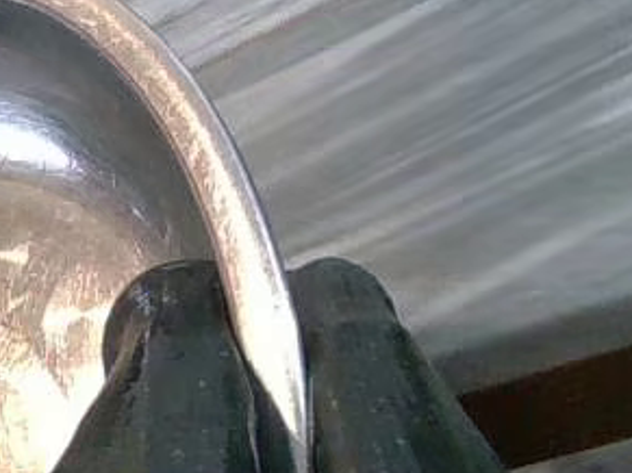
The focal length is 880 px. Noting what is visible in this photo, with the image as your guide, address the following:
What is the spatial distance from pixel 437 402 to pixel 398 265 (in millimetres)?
128

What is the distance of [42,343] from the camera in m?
0.131

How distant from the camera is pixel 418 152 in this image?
9.19 inches

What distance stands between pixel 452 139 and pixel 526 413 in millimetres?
79

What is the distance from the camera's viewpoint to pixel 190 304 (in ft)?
0.265

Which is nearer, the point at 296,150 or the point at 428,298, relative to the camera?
the point at 428,298

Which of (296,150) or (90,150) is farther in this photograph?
(296,150)

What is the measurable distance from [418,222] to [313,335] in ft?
0.440

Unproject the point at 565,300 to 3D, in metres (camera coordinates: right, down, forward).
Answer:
(0.047, 0.012, 0.176)

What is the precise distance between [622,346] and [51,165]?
0.356 feet

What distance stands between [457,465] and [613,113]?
163 mm

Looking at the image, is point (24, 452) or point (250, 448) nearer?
point (250, 448)

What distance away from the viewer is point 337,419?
0.231ft

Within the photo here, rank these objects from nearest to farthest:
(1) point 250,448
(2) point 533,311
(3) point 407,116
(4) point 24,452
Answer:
(1) point 250,448 < (4) point 24,452 < (2) point 533,311 < (3) point 407,116

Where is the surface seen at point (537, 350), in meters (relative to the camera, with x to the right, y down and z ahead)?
(0.042, 0.022, 0.173)

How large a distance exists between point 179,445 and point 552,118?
17.7cm

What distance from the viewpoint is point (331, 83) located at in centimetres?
28.2

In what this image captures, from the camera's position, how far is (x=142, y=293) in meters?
0.083

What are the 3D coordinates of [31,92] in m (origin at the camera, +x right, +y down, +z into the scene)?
(-0.043, -0.022, 0.129)

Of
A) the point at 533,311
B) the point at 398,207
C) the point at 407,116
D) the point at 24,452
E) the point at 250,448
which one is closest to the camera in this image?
the point at 250,448

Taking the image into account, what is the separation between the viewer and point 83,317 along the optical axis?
0.422 feet

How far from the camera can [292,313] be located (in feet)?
0.256

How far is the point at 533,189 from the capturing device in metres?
0.204
